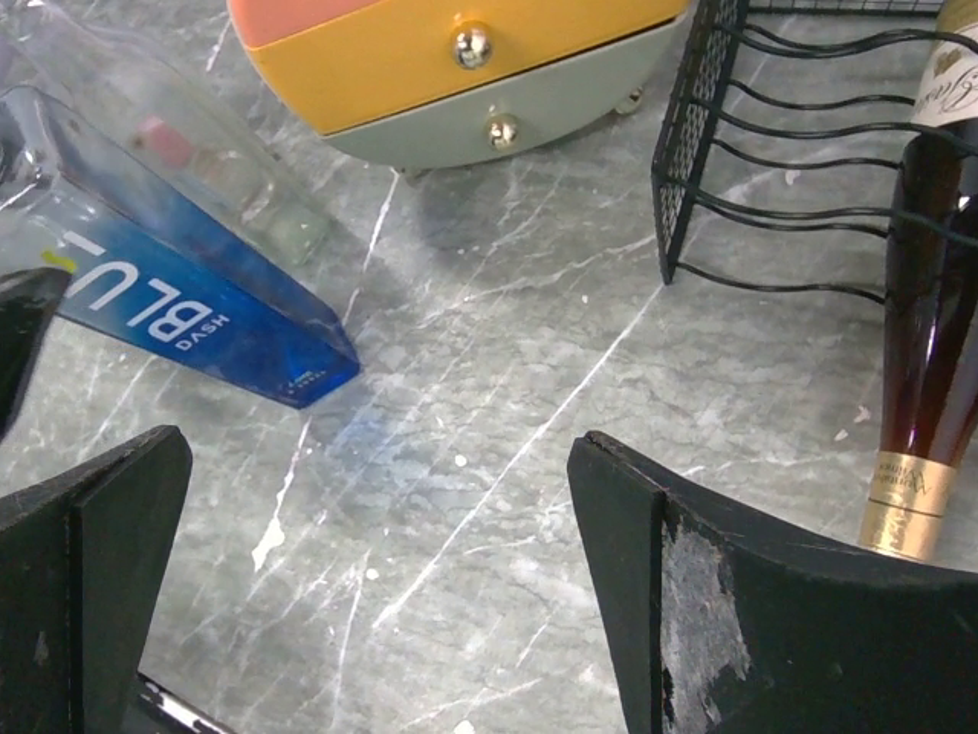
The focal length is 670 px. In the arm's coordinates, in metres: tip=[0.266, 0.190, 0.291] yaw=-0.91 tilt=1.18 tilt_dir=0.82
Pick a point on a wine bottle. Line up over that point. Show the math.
Wine bottle: pixel (960, 283)
Spot straight below the gripper: (560, 516)
Gap right in the picture: about 0.199 m
Gap up in the picture: about 0.098 m
Picture right, in the arm's axes = (cos(yaw), sin(yaw)) = (cos(-0.91), sin(-0.91)) = (0.614, -0.790)
Picture up, in the arm's axes = (-sin(yaw), cos(yaw)) = (0.790, 0.614)
Move = gap right * picture right + gap up * picture up = 0.199 * (0.614, -0.790) + 0.098 * (0.790, 0.614) = (0.200, -0.097) m
New position = tip + move = (0.266, 0.190) + (0.200, -0.097) = (0.466, 0.093) m
Length of the move = sqrt(0.200^2 + (-0.097)^2) = 0.222 m
Lined up before the move (within 0.02 m)? 0.222 >= 0.02, so no
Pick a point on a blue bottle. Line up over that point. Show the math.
Blue bottle: pixel (37, 198)
Spot straight below the gripper: (560, 516)
Gap right in the picture: about -0.136 m
Gap up in the picture: about 0.097 m
Picture right, in the arm's axes = (cos(yaw), sin(yaw)) = (cos(-0.91), sin(-0.91)) = (0.614, -0.790)
Picture up, in the arm's axes = (-sin(yaw), cos(yaw)) = (0.790, 0.614)
Move = gap right * picture right + gap up * picture up = -0.136 * (0.614, -0.790) + 0.097 * (0.790, 0.614) = (-0.007, 0.167) m
New position = tip + move = (0.266, 0.190) + (-0.007, 0.167) = (0.259, 0.357) m
Length of the move = sqrt((-0.007)^2 + 0.167^2) = 0.167 m
Lined up before the move (within 0.02 m)? 0.167 >= 0.02, so no
